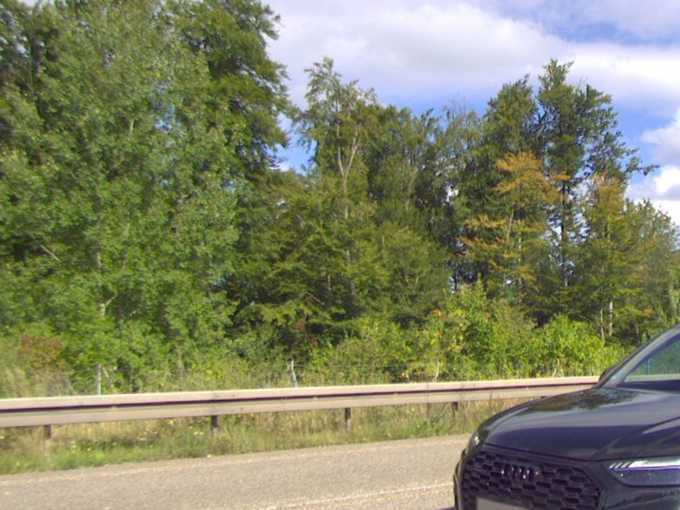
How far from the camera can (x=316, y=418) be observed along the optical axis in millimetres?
12545

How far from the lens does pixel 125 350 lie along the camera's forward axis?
20.3 m

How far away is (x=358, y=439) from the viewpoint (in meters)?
11.3

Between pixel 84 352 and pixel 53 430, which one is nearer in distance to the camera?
pixel 53 430

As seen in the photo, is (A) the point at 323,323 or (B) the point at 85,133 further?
(A) the point at 323,323

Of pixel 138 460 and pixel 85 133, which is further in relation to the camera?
pixel 85 133

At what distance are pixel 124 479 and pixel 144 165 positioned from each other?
13407 mm

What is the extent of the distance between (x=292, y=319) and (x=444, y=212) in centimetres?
3533

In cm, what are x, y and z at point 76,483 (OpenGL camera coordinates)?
(-250, -214, -835)

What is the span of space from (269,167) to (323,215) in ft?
32.1

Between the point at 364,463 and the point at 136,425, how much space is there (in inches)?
151

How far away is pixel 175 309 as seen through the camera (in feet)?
71.6

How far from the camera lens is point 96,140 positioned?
21132 mm

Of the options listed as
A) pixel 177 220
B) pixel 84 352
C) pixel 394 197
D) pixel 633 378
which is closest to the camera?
pixel 633 378

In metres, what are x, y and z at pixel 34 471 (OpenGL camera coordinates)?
(-3.10, -2.18, -9.00)

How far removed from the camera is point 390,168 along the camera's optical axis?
73998mm

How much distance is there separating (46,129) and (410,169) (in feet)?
186

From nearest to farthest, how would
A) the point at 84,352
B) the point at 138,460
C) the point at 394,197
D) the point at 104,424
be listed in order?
the point at 138,460 → the point at 104,424 → the point at 84,352 → the point at 394,197

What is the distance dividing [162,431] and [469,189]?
67.3m

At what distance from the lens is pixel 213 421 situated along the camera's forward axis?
1122 cm

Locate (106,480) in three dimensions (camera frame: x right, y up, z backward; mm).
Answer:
(-2265, -2161, -8473)

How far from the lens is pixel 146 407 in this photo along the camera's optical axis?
10.4 m

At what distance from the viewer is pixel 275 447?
35.2ft
